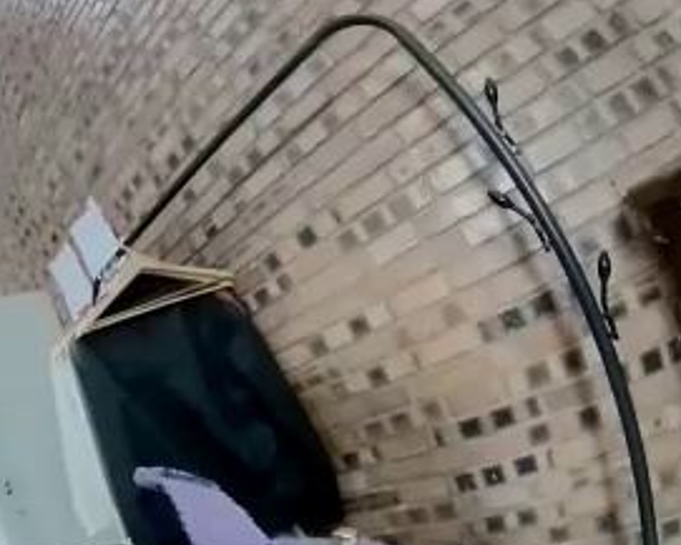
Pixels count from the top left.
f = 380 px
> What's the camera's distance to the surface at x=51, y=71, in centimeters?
130.3 centimeters
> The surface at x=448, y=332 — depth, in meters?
0.894 meters
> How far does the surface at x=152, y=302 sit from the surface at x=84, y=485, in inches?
20.3 inches
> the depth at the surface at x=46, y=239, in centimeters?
139.7 centimeters
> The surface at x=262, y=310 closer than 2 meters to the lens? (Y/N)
Y
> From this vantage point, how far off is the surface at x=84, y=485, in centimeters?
66.5 centimeters
